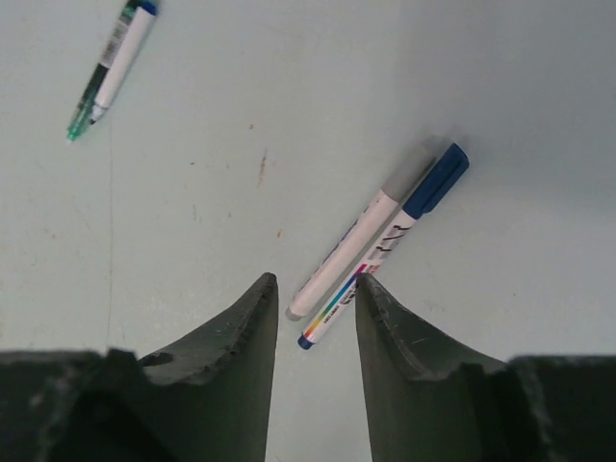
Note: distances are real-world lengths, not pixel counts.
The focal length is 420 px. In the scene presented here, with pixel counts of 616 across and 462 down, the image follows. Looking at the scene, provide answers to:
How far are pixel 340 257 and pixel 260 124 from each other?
0.091 meters

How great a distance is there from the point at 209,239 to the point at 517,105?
0.622ft

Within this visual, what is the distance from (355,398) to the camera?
0.247 meters

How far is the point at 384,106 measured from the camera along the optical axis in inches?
8.60

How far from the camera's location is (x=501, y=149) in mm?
203

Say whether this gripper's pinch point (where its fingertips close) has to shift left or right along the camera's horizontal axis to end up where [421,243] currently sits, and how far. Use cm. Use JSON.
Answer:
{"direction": "right", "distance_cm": 5.8}

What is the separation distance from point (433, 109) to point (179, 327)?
21.1 centimetres

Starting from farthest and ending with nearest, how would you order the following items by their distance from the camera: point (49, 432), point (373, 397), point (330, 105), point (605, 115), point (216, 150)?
point (216, 150), point (330, 105), point (605, 115), point (373, 397), point (49, 432)

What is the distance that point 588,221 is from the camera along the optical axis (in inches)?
7.64

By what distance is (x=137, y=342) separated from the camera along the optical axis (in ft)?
0.972

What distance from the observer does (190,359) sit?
0.250 ft

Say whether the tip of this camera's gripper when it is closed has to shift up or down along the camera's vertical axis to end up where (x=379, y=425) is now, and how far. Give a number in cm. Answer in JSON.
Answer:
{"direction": "down", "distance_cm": 2.7}

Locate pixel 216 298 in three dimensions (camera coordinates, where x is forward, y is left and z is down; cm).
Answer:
(27.0, 5.9, 4.4)

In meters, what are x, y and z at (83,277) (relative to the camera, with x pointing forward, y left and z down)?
(0.305, 0.164, 0.034)

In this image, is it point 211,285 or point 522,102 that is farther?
point 211,285

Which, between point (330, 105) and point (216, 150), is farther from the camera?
point (216, 150)

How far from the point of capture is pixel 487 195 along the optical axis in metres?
0.207

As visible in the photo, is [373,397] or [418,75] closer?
[373,397]

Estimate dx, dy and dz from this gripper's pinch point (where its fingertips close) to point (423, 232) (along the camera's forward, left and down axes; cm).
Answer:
(7.1, -5.9, -1.7)

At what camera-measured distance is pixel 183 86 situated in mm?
257

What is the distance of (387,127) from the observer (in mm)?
219

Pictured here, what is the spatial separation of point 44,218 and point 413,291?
27.0cm

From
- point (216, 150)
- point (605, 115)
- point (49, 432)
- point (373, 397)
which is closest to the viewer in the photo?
point (49, 432)

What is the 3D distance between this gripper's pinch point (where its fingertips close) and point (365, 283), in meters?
0.025

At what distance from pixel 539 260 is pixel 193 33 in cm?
23.2

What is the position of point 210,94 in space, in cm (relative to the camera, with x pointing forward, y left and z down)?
(25.1, 5.9, -8.2)

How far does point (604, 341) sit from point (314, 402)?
16.2 centimetres
